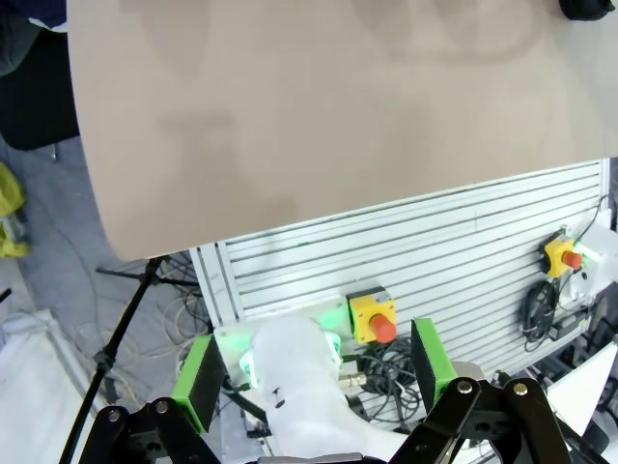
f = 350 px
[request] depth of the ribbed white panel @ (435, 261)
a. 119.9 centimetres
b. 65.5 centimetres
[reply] b
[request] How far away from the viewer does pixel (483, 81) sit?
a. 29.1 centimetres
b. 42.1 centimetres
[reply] b
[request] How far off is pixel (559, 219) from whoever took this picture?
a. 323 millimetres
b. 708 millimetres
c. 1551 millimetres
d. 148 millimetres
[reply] b
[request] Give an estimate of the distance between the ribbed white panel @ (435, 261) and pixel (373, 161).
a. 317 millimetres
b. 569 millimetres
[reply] a
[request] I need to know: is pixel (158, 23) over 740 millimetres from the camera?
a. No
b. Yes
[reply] a
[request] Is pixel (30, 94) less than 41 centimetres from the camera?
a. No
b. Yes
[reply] a
